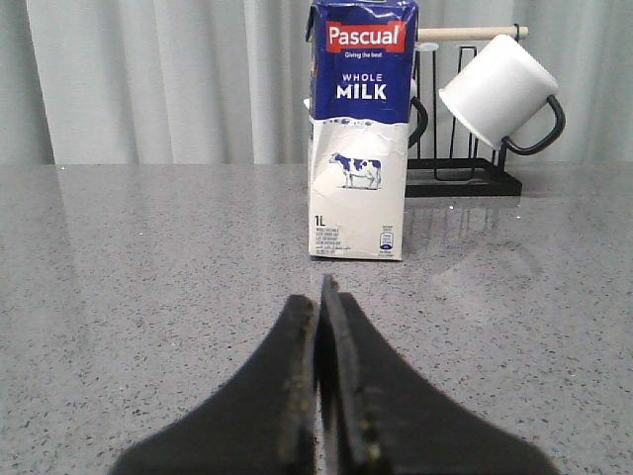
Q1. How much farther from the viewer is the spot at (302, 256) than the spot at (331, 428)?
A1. 0.308 m

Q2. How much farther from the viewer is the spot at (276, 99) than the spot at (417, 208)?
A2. 0.173 m

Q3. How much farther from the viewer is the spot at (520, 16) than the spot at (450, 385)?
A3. 0.398 m

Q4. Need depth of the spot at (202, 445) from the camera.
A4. 0.056 m

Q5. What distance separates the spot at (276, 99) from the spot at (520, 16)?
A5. 0.344 m

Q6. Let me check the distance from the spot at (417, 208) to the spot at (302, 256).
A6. 0.172 m

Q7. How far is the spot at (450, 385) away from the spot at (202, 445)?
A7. 0.222 m

